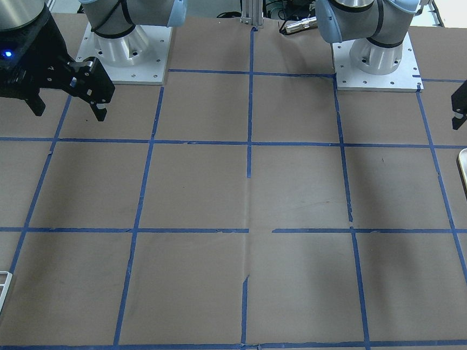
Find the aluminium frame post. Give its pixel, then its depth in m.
(252, 14), 1.160 m
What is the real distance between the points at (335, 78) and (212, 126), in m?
0.38
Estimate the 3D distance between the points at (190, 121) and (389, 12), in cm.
57.5
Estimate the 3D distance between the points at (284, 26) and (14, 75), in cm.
91.1
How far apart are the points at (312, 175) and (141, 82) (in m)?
0.54
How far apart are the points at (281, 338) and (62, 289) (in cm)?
45.8
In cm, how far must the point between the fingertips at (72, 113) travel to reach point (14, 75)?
17.6
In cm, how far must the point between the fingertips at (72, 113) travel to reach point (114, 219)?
35.3
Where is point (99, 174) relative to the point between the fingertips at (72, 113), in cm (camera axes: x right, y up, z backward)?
-12.3, -9.0, -34.5
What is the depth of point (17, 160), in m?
0.91
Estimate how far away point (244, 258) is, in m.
0.82
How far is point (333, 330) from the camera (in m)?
0.75
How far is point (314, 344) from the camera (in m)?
0.74
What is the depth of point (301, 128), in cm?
100.0
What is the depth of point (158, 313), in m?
0.76
